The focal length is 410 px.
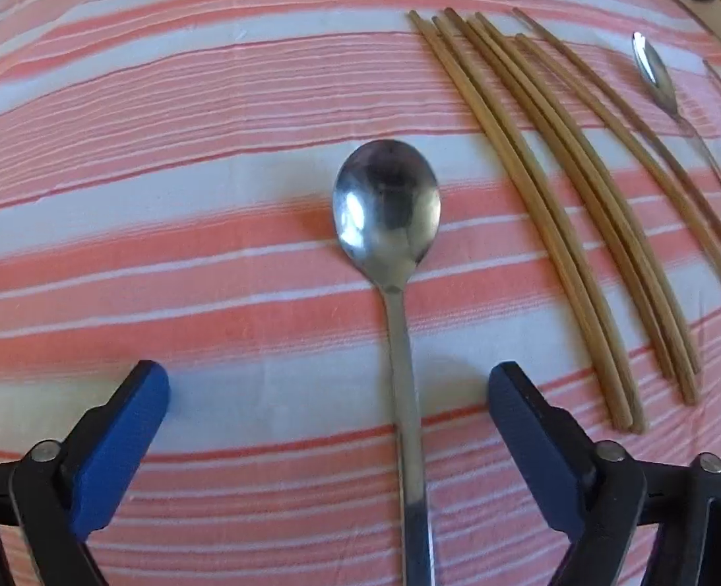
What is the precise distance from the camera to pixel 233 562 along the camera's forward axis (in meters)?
0.092

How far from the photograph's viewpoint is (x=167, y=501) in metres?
0.097

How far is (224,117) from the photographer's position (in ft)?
0.509

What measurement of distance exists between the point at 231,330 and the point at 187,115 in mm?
102

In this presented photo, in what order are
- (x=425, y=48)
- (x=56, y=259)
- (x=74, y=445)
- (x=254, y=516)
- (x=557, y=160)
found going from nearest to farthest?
(x=74, y=445) → (x=254, y=516) → (x=56, y=259) → (x=557, y=160) → (x=425, y=48)

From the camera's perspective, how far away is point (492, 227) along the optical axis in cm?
14.4

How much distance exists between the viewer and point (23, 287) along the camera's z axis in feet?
0.382

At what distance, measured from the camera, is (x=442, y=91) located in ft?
0.568

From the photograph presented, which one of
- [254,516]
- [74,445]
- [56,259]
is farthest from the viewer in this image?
[56,259]

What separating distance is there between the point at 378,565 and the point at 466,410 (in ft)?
0.173

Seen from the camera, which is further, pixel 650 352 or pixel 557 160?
pixel 557 160

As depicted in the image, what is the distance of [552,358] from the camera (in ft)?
0.411

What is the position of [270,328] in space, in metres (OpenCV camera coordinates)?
(-0.027, 0.011, 0.122)

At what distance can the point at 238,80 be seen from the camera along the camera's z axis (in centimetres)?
16.6

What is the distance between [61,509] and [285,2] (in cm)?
26.2

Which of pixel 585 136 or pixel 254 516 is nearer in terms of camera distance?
pixel 254 516

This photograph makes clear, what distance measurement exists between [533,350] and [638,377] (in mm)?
48

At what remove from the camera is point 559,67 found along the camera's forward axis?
0.189 metres

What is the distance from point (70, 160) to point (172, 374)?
11.4 cm

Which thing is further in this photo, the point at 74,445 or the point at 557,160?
the point at 557,160

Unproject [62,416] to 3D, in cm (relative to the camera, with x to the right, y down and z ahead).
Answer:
(-9.4, 4.3, 10.2)

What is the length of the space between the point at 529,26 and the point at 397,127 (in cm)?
15.5

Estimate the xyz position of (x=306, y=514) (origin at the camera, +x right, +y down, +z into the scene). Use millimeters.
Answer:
(-14, 62, 101)
